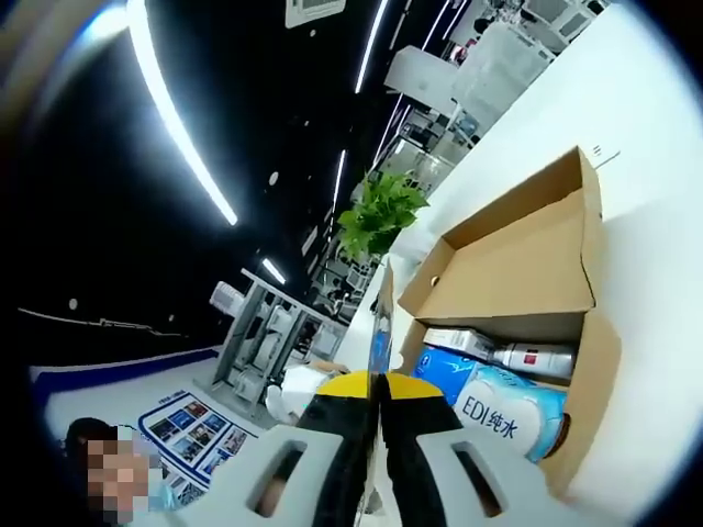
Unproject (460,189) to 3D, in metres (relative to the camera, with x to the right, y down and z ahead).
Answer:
(0.193, -0.164, 0.437)

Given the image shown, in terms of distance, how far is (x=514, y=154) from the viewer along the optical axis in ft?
1.016

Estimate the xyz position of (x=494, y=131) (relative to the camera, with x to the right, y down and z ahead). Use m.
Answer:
(0.301, -0.326, 0.419)

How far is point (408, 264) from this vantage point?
1.524ft

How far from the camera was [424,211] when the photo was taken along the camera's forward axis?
54.9 cm

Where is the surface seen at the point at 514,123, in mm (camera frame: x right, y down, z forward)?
(314, -311, 350)

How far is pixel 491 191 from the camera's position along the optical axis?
1.080ft

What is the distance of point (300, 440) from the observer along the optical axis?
0.051m

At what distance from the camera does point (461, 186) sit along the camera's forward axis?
1.439ft

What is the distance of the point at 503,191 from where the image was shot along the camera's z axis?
29.8 cm

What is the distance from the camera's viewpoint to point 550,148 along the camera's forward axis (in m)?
0.226

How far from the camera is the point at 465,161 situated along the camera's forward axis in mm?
487

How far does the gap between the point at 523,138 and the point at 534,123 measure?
1.95 inches
